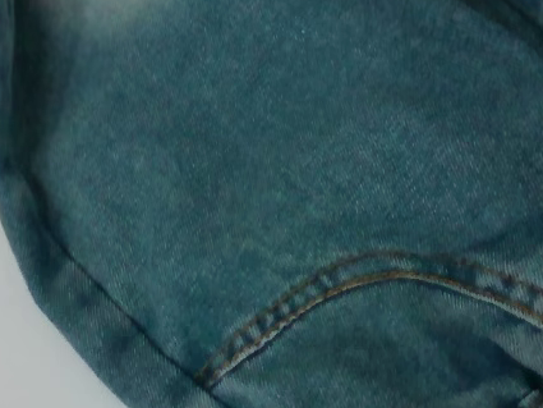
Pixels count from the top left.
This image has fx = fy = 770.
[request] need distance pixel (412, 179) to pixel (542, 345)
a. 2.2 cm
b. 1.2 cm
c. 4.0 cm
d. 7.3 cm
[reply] d
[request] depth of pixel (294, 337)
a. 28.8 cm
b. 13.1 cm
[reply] a
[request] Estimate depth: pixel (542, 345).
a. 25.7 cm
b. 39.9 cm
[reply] a
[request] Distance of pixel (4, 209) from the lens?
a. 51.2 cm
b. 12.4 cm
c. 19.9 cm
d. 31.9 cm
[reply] d
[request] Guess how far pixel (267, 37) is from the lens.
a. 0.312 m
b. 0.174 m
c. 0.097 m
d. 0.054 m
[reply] a
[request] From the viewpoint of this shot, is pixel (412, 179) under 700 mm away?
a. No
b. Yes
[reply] b
